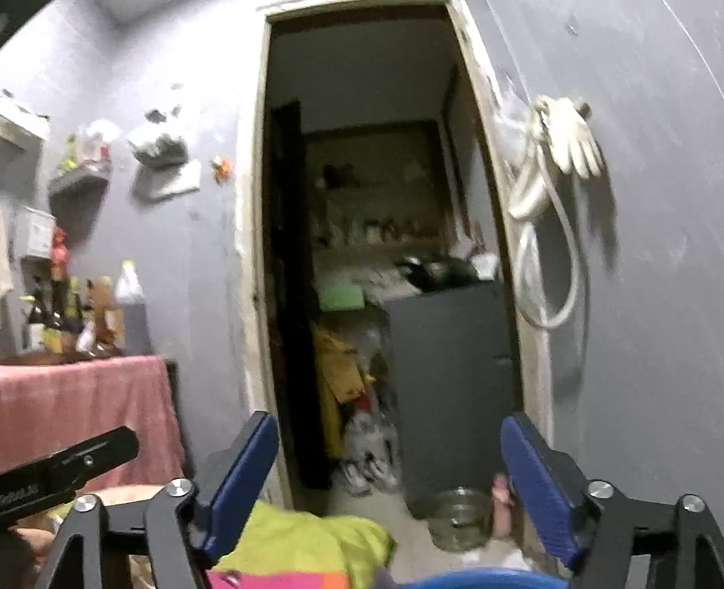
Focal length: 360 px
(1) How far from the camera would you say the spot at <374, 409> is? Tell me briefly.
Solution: Around 1.72 metres.
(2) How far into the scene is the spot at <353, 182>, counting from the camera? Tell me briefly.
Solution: 2.23 metres or so.
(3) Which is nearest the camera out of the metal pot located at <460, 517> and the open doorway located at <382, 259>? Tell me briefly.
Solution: The metal pot.
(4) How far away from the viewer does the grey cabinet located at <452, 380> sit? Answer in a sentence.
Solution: Its depth is about 1.17 metres.
